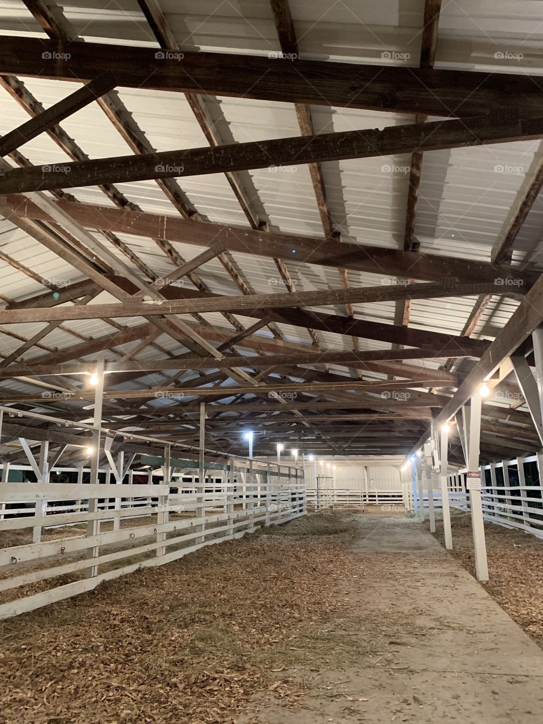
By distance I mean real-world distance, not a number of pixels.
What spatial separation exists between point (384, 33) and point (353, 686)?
4.69m

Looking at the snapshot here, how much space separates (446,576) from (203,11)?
8.32 meters

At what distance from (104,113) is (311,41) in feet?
7.34

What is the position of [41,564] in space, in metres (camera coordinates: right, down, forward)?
(-4.37, 3.84, 9.25)

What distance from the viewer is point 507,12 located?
304 centimetres

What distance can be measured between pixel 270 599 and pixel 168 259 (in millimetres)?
5512

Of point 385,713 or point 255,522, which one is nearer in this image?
point 385,713

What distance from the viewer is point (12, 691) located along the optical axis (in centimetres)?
353

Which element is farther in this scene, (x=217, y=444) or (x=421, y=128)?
(x=217, y=444)

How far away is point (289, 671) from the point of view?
3941mm

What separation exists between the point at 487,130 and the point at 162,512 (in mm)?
8046

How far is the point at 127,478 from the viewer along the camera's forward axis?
24766mm

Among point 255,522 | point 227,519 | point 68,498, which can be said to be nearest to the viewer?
point 68,498

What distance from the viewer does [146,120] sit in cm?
480

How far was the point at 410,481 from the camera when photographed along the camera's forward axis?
2912 cm

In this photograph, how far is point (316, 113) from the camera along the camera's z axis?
4176 millimetres

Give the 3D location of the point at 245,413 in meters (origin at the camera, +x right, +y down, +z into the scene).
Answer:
(-0.99, 1.97, 18.81)

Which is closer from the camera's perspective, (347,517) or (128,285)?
(128,285)

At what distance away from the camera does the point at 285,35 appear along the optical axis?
3463 mm

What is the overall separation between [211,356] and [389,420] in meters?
10.1

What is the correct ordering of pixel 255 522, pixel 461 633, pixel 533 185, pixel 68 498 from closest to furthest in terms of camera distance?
pixel 533 185 < pixel 461 633 < pixel 68 498 < pixel 255 522

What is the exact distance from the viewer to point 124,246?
7922 mm

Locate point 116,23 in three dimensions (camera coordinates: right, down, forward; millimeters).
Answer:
(-1195, -2606, 3760)
